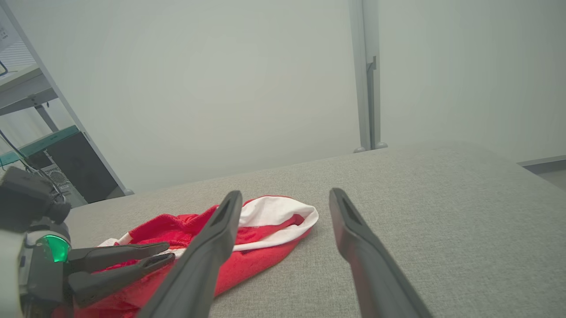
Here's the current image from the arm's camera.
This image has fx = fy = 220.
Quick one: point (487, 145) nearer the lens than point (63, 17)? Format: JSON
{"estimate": false}
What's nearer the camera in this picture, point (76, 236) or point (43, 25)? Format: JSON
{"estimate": "point (76, 236)"}
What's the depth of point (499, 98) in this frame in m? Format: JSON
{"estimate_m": 0.612}
